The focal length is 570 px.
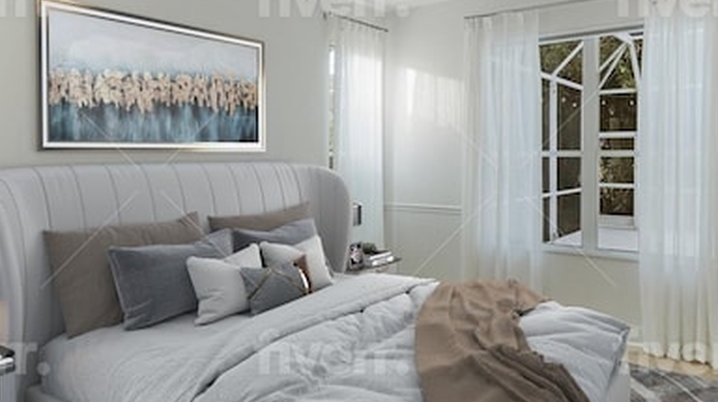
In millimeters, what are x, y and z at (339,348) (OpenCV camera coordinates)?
(-70, 555, 2224)

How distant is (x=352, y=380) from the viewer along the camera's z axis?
1967mm

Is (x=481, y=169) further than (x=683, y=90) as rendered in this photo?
Yes

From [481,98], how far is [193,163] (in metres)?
2.37

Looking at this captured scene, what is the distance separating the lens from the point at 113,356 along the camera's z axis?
7.70ft

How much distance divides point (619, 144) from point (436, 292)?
2187 mm

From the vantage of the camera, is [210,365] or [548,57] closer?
[210,365]

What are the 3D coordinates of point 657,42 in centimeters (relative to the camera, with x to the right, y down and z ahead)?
(203, -108, 371)

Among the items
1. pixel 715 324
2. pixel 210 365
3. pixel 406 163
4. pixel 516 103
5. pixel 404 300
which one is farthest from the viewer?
pixel 406 163

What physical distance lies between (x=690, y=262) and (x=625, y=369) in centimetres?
132

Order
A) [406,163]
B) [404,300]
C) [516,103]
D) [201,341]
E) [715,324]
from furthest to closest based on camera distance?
[406,163]
[516,103]
[715,324]
[404,300]
[201,341]

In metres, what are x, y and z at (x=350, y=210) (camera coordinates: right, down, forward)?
(-0.06, 0.06, 4.26)

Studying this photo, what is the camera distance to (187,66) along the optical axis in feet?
11.6

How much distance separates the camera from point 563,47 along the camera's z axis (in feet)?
14.4

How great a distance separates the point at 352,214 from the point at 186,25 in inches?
71.8

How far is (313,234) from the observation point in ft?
11.6

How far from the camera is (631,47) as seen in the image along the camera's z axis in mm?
4023

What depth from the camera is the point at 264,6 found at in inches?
160

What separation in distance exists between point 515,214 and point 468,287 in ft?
5.67

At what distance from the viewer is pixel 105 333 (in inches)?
101

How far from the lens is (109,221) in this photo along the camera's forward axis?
117 inches

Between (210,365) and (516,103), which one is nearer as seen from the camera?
(210,365)

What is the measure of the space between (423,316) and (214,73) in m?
2.15
